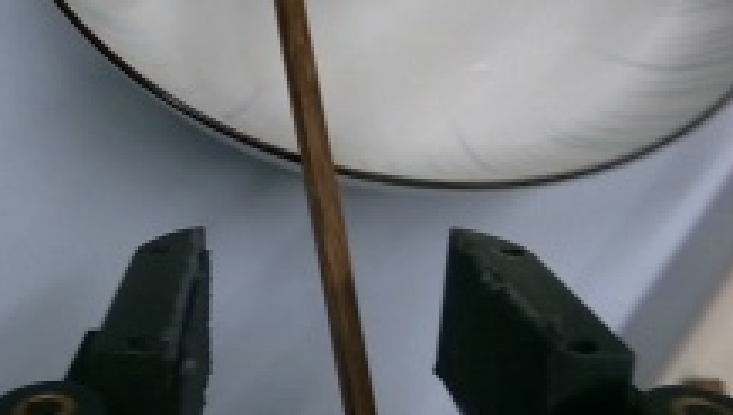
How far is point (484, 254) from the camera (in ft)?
0.315

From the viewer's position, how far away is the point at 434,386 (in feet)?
0.510

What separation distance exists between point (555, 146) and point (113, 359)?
0.116m

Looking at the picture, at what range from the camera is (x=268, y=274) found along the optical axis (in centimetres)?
15.8

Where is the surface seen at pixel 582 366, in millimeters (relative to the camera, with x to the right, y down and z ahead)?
(21, 16, 75)

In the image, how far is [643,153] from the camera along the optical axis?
0.491 ft

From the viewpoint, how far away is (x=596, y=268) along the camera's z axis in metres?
0.175

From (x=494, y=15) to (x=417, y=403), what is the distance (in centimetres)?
10.0

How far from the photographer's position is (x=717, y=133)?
0.197 metres

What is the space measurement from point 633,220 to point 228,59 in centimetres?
10.2

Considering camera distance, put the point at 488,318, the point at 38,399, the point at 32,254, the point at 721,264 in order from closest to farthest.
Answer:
the point at 38,399 < the point at 488,318 < the point at 32,254 < the point at 721,264

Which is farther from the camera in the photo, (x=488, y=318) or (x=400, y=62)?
(x=400, y=62)

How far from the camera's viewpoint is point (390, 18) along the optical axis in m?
0.186

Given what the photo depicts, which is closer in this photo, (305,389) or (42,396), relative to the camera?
(42,396)

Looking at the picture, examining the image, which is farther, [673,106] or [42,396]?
[673,106]

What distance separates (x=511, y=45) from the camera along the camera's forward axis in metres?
0.189

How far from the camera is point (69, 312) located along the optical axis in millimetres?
145

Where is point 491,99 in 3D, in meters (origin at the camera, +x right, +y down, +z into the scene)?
(0.028, -0.025, 0.179)

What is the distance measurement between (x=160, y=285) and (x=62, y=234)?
0.256ft

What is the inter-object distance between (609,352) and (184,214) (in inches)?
4.17

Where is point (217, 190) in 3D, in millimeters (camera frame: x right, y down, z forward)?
(-34, -4, 163)

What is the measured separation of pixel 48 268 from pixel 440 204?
0.291ft

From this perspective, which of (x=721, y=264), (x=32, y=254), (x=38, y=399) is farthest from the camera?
(x=721, y=264)
